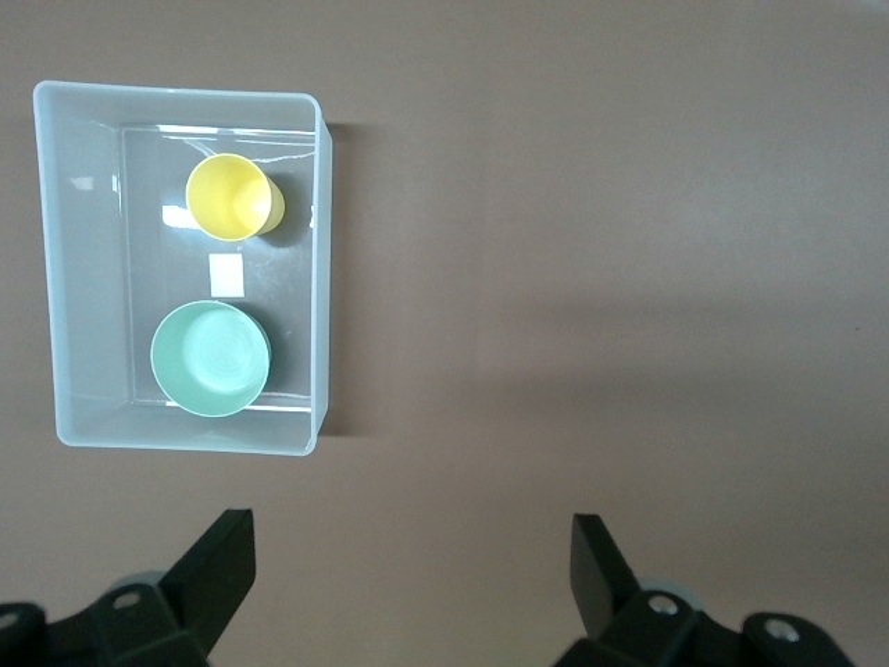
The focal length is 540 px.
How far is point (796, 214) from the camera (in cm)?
57.2
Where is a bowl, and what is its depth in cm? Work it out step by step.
Pixel: (211, 359)
Opposite edges: (156, 332), (264, 386)
Span in pixels = sqrt((264 - 156)**2 + (386 - 332)**2) = 121 px
Real span ~ 12.1 cm
Depth = focal length * real span / span in pixels = 540 * 12.1 / 121 = 54.0 cm
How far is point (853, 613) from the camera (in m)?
0.64
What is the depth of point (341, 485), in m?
0.61
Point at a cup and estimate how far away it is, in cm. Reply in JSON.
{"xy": [232, 196], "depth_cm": 55.3}
